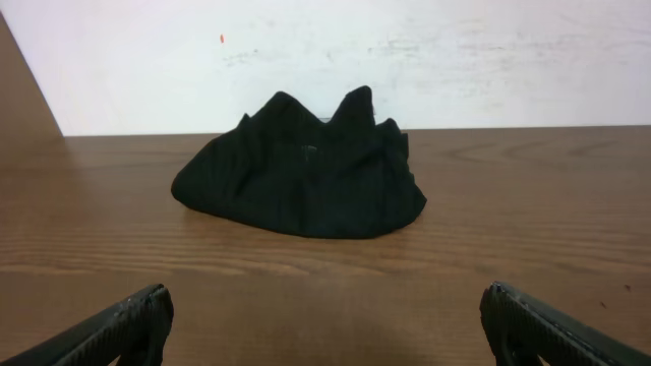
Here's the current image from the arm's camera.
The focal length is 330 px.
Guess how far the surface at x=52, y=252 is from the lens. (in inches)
Approximately 14.3 inches.
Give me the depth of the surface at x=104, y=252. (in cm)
Its depth is about 35.9 centimetres.
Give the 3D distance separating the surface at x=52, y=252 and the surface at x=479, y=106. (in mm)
About 652 millimetres.
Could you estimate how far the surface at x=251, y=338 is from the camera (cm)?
The depth is 26.8 centimetres.
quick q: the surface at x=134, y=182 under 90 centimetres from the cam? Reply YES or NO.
YES
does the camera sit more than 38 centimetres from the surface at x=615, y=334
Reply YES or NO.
NO
